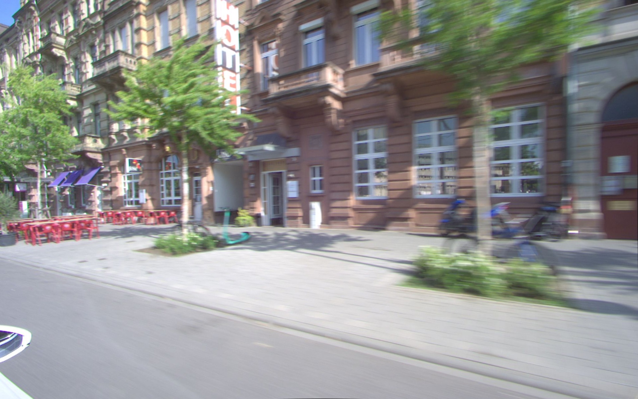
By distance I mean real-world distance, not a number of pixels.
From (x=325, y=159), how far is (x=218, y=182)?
694cm

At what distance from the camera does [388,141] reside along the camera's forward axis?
37.6ft

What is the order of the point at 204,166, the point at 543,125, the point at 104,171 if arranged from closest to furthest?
the point at 543,125 → the point at 204,166 → the point at 104,171

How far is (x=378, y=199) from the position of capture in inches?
478

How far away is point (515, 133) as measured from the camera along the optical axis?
9.78m

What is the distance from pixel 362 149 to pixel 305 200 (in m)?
3.06

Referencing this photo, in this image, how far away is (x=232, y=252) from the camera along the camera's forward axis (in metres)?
8.92

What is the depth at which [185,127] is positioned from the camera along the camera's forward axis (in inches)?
400

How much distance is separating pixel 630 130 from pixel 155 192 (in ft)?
68.1

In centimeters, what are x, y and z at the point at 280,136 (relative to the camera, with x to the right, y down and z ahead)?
(-157, -271, 1332)

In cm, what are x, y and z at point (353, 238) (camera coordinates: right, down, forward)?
(108, 99, 1037)

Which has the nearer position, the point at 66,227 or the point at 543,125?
the point at 543,125

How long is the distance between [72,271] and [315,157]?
8.67m

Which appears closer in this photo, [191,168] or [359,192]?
[359,192]

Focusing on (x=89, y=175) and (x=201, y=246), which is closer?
(x=201, y=246)

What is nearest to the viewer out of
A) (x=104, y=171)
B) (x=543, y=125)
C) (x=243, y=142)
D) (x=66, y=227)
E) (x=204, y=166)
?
(x=543, y=125)

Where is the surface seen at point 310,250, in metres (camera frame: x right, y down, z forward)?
(-0.23, 1.15, 8.72)

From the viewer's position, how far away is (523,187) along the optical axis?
9.76 metres

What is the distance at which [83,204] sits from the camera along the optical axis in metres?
24.6

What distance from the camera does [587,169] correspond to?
862cm

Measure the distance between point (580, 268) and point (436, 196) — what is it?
531 centimetres

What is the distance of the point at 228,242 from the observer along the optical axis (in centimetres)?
979

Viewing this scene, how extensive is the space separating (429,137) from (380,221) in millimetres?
3318
